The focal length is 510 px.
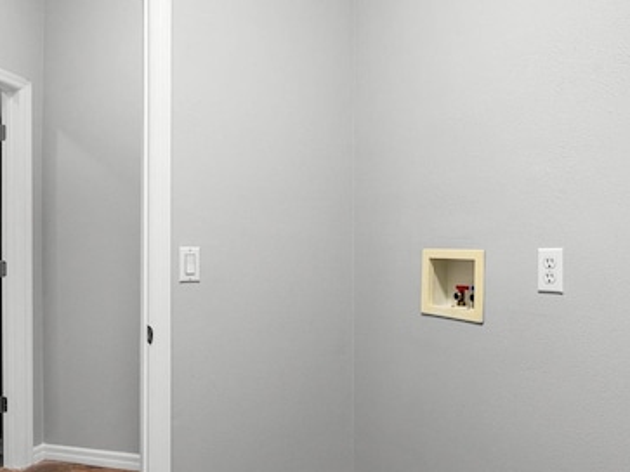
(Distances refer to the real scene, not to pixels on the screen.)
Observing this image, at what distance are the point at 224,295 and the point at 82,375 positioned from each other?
5.30 ft

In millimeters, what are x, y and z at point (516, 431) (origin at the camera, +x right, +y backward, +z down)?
(571, -1429, 557)

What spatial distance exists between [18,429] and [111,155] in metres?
1.63

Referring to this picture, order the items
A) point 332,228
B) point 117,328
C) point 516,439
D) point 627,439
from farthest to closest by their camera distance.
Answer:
point 117,328
point 332,228
point 516,439
point 627,439

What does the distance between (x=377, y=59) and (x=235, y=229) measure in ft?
2.80

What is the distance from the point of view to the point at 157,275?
5.48 ft

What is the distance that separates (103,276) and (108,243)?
19 cm

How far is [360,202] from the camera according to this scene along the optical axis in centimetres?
208

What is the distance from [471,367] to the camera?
1571 mm

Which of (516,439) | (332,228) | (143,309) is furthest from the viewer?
(332,228)

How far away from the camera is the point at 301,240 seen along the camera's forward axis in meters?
1.98

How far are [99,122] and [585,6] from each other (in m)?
2.48

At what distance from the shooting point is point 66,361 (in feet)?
9.65

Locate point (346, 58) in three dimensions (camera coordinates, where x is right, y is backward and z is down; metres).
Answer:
(0.13, -2.11, -0.72)

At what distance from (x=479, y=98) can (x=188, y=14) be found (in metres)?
1.01

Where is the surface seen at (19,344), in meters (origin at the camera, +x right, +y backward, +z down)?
(-1.65, -2.83, 0.61)

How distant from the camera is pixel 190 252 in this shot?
1.74 metres

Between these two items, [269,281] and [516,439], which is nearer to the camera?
[516,439]

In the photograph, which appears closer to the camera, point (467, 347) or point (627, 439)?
point (627, 439)

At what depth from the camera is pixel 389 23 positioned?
1.94m

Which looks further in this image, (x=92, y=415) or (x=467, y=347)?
(x=92, y=415)

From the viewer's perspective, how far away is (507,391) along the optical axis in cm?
146

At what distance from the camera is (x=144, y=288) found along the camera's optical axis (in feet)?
5.56
